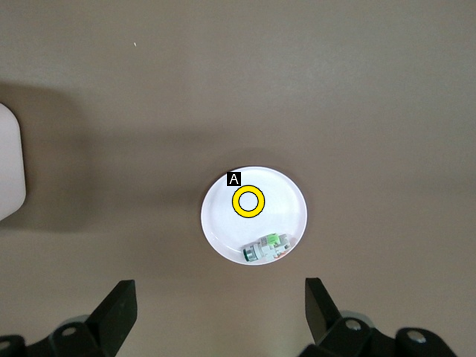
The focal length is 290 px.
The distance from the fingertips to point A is 347 mm.
